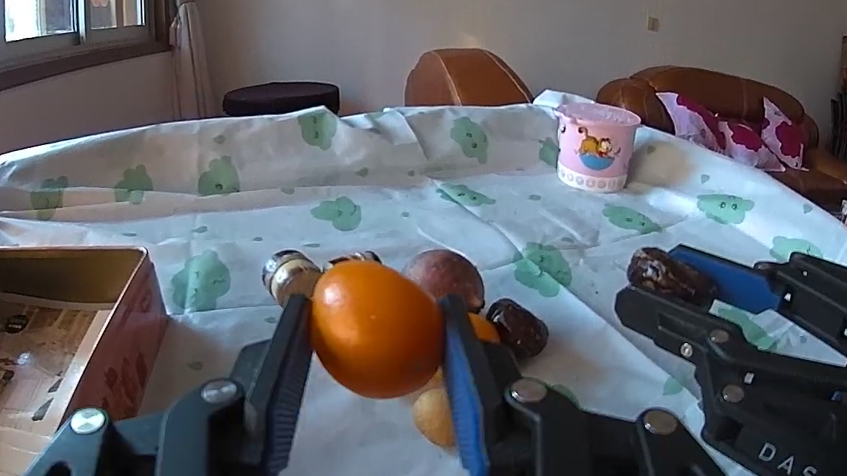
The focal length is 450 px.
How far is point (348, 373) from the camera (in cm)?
10.0
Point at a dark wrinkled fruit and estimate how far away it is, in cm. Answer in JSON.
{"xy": [522, 332], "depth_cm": 20.8}
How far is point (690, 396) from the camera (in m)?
0.17
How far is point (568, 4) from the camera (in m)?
2.34
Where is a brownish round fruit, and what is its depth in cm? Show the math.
Pixel: (442, 273)
Edges: (410, 261), (483, 290)
Span in pixels = sqrt((483 - 410)^2 + (290 - 261)^2) = 79 px
Physical span ≈ 4.3 cm
Depth = focal length * physical span / span in pixels = 450 * 4.3 / 79 = 24.5 cm
